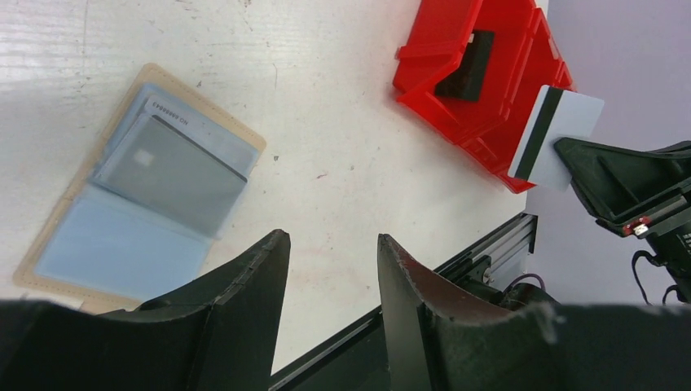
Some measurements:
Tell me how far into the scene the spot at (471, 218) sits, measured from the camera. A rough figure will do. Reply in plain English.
Measured from the camera, the spot at (471, 218) is 0.59 m away.

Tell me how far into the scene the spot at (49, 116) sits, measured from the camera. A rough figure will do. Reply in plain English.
Measured from the camera, the spot at (49, 116) is 0.20 m away.

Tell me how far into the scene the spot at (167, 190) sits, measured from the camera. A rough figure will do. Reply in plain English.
Measured from the camera, the spot at (167, 190) is 0.25 m away.

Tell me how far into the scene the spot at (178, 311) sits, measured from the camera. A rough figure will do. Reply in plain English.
Measured from the camera, the spot at (178, 311) is 0.07 m away.

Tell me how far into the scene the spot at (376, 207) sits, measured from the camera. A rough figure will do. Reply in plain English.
Measured from the camera, the spot at (376, 207) is 0.42 m away.

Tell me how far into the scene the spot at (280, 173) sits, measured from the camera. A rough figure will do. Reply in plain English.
Measured from the camera, the spot at (280, 173) is 0.32 m away.

